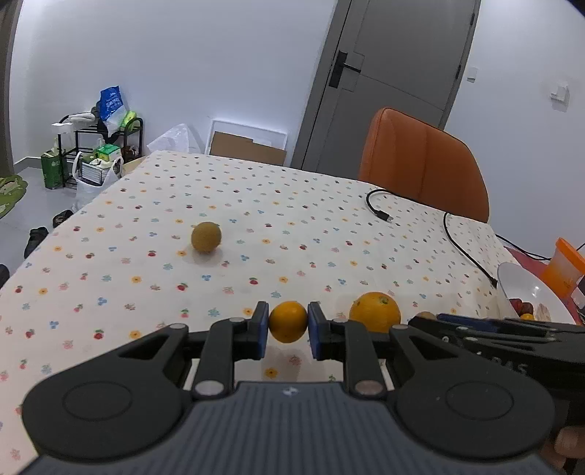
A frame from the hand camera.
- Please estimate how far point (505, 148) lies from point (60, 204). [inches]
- 101.5 inches
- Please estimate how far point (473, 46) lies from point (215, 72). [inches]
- 64.5 inches
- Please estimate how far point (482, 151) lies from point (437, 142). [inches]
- 33.1 inches
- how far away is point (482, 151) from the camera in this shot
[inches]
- 43.9 inches
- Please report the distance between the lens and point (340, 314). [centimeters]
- 20.8 centimeters
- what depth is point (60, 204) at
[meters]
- 1.303 meters
